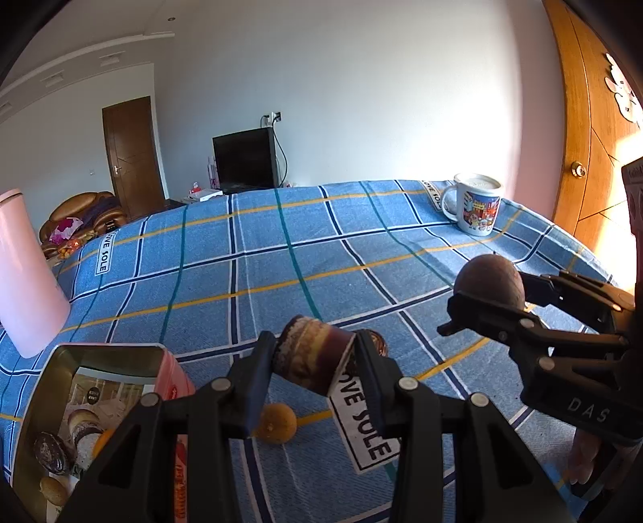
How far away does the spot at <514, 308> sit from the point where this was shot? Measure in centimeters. About 8.7cm
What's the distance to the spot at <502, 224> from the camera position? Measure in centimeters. About 36.3cm
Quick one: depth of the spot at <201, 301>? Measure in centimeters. About 24.9cm
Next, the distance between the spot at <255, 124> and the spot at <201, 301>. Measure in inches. About 71.9in
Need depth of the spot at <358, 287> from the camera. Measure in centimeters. About 26.2cm
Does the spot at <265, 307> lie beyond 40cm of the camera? No
